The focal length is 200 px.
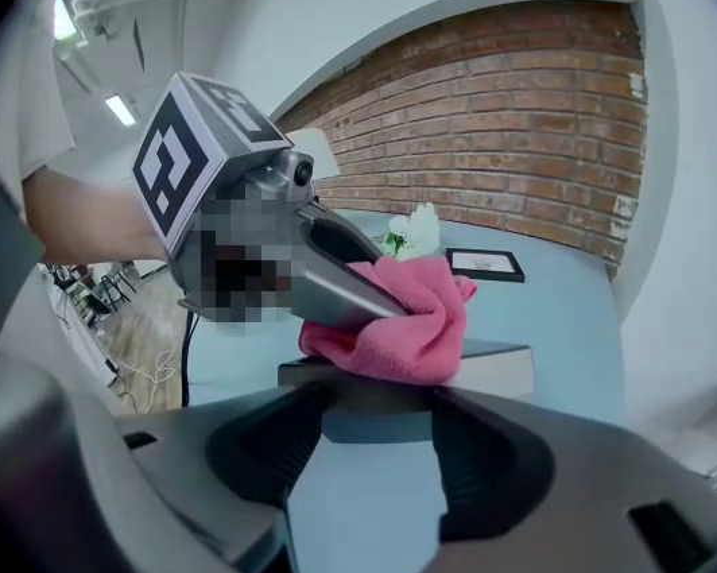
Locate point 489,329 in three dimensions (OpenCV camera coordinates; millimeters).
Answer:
(177, 60, 239)

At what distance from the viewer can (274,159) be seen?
0.397 feet

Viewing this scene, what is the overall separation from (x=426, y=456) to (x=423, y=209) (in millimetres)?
443

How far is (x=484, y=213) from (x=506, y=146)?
8.31 inches

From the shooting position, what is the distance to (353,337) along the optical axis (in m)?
0.127

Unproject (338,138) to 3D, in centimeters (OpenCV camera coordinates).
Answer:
(-10.9, -71.8, 85.7)

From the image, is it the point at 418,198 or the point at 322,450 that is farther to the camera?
the point at 418,198

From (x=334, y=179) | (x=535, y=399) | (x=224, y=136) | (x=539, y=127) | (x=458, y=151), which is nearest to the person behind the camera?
(x=224, y=136)

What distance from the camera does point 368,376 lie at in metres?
0.105

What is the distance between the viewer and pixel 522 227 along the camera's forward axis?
0.466 metres

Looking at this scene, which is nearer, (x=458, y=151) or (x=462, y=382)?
(x=462, y=382)

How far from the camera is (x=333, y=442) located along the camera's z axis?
16.2 centimetres

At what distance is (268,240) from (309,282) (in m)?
0.034

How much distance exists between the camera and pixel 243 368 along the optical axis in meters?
0.262

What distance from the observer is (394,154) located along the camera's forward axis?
68.7cm

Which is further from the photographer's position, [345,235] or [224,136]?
[345,235]

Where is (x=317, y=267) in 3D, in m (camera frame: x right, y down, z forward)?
(-0.023, -0.011, 0.114)

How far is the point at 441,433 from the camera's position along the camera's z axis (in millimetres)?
63

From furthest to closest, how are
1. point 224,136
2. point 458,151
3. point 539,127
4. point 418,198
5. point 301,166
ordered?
point 418,198, point 458,151, point 539,127, point 301,166, point 224,136

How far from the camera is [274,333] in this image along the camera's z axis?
0.315 m

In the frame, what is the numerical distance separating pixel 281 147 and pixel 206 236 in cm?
7.5

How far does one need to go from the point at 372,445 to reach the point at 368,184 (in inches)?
36.70

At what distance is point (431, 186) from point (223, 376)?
0.761m
